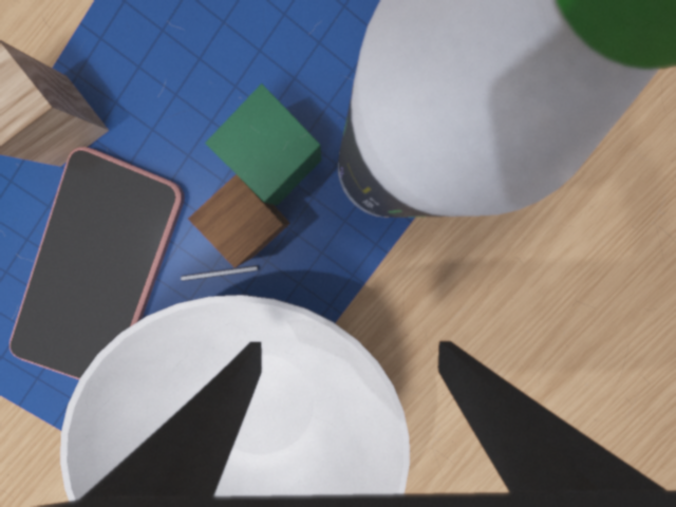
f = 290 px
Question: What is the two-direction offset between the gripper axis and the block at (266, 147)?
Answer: Left 4.2 centimetres, up 10.7 centimetres.

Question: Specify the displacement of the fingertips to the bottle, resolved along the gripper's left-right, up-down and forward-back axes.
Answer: Right 1.8 centimetres, up 9.2 centimetres, back 9.3 centimetres.

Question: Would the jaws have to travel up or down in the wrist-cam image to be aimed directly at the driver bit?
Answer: Up.

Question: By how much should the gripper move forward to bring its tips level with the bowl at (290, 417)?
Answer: 4.3 centimetres.

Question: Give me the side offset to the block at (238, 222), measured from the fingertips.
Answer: Left 5.9 centimetres.

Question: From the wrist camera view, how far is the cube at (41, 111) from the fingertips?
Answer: 19.5 centimetres.

